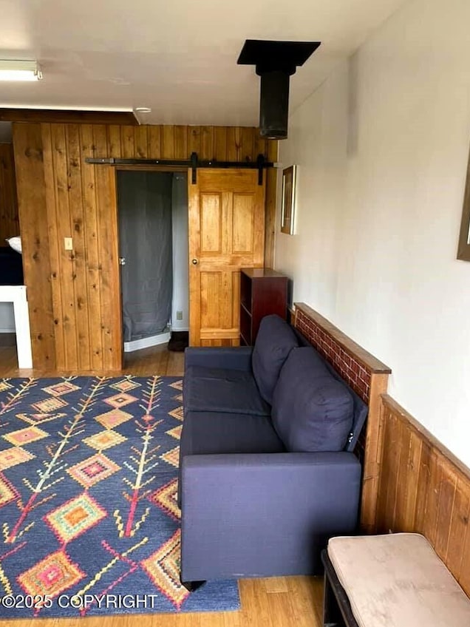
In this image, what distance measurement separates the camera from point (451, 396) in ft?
4.72

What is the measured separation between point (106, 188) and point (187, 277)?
1578 mm

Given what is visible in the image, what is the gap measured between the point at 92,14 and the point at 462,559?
2337 millimetres

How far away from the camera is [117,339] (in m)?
4.57

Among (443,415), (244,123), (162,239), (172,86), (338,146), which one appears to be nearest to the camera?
(443,415)

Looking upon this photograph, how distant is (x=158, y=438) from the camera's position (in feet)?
10.2

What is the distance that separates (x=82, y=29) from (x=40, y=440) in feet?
7.76

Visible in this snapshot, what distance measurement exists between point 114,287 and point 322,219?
236 cm

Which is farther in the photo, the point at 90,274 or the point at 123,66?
the point at 90,274

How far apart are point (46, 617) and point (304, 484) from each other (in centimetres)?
107

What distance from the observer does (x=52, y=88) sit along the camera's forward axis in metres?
3.14

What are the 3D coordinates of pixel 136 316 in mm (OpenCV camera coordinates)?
(-1112, 38, 5355)

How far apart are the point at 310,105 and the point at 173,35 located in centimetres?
129

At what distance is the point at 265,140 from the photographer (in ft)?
14.6

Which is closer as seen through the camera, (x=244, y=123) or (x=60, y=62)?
(x=60, y=62)

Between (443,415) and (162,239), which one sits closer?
(443,415)

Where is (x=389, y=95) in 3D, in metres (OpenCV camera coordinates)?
(0.61, -0.86, 1.88)

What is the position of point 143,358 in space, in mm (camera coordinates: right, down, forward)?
(-958, 470, 4988)

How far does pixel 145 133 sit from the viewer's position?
4259 mm

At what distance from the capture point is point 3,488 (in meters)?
2.54

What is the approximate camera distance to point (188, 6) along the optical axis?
6.00 ft

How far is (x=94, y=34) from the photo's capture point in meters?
2.13

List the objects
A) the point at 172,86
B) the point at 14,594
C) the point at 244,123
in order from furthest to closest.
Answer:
the point at 244,123, the point at 172,86, the point at 14,594
